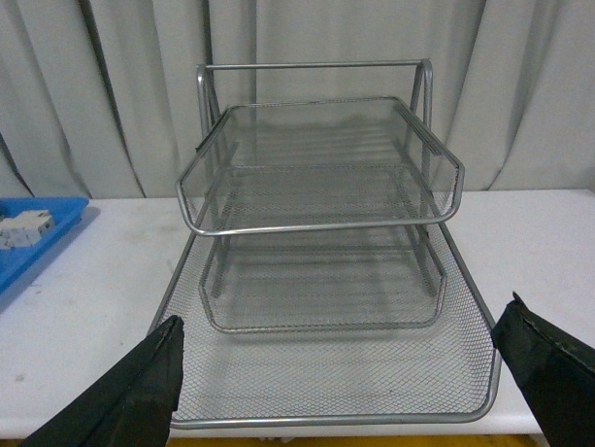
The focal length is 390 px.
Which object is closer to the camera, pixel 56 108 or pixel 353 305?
pixel 353 305

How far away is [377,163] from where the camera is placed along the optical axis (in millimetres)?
694

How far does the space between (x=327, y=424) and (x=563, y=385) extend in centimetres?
21.5

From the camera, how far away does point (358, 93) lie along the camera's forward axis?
2.056ft

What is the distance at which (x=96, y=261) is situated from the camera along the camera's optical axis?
1.884 feet

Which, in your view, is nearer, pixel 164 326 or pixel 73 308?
pixel 164 326

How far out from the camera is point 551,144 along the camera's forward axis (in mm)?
666

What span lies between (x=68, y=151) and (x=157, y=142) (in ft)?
0.56

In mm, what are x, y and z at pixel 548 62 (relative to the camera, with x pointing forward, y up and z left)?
(594, 247, -386)

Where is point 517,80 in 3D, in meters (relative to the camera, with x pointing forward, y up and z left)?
(0.614, 0.227, -0.350)

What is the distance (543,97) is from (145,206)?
70.7cm

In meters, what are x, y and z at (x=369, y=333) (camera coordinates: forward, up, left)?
(0.436, -0.125, -0.081)

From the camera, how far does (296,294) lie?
49.6cm

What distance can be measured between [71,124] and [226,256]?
1.191ft

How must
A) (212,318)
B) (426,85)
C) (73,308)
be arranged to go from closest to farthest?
(212,318), (73,308), (426,85)

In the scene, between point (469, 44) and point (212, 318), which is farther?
point (469, 44)

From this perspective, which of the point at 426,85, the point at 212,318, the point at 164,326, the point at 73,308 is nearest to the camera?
the point at 164,326

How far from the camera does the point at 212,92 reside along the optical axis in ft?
2.00

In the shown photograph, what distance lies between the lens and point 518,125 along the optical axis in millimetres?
660

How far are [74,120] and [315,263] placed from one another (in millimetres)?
473

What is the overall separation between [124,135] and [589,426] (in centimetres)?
72.0

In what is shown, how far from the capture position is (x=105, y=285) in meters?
0.53

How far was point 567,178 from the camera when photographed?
70.7cm
